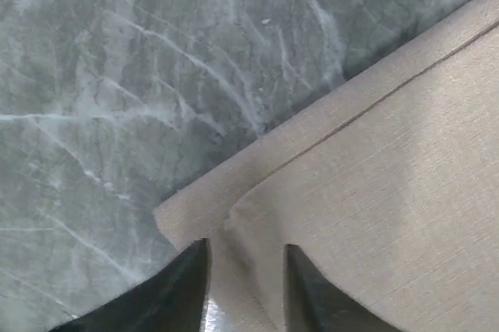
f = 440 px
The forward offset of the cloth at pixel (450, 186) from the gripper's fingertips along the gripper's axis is three centimetres.
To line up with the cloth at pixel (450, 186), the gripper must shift right.
